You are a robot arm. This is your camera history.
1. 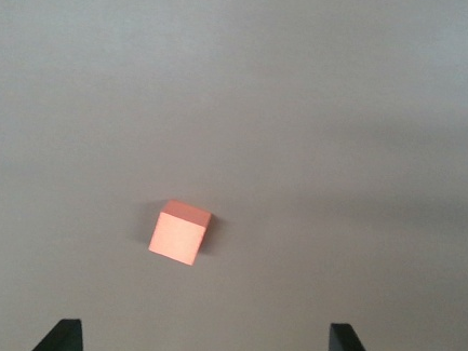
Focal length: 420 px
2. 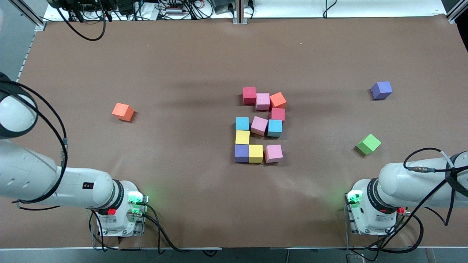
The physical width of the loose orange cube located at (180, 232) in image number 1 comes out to sixty-six millimetres.
